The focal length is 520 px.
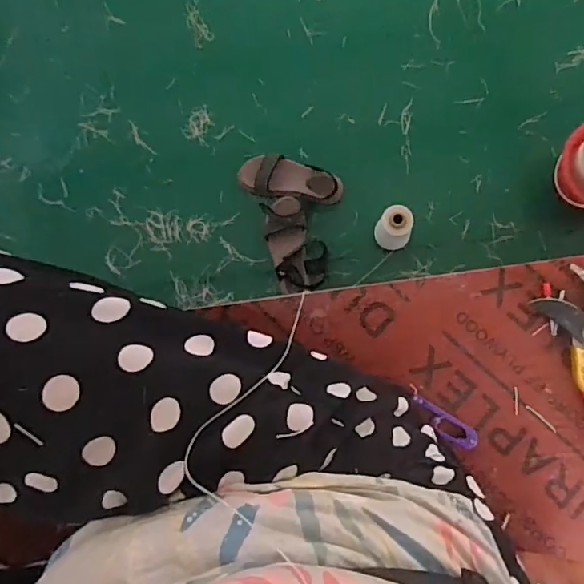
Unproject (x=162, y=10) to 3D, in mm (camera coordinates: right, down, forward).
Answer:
(-302, -664, 1218)

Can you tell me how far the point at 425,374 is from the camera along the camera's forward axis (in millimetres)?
496

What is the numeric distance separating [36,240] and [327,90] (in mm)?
772

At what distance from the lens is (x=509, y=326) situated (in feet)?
1.584

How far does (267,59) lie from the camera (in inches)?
48.05

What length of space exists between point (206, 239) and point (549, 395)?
891mm

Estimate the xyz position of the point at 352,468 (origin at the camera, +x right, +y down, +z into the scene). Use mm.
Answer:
(40, 113, 335)

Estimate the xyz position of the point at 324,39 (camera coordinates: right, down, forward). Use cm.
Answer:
(7.9, -59.2, 118.3)

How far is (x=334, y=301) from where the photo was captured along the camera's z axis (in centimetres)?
50.7

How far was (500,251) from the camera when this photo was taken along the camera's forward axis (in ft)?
3.716

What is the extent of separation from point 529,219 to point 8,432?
3.663ft

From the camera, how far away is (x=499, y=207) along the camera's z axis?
1143mm

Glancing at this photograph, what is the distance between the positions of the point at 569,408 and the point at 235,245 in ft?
2.814

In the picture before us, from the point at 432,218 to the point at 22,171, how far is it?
0.991 metres

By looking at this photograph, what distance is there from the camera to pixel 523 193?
3.739 ft

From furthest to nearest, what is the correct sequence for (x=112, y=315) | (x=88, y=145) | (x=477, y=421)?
(x=88, y=145)
(x=477, y=421)
(x=112, y=315)

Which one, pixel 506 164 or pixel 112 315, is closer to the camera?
pixel 112 315

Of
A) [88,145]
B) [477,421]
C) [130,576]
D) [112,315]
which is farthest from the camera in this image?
[88,145]

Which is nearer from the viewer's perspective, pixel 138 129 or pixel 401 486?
pixel 401 486

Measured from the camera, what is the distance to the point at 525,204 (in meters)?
1.139

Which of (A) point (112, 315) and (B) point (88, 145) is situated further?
(B) point (88, 145)

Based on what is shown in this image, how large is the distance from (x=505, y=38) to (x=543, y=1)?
0.417ft

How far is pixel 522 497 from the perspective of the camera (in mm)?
474
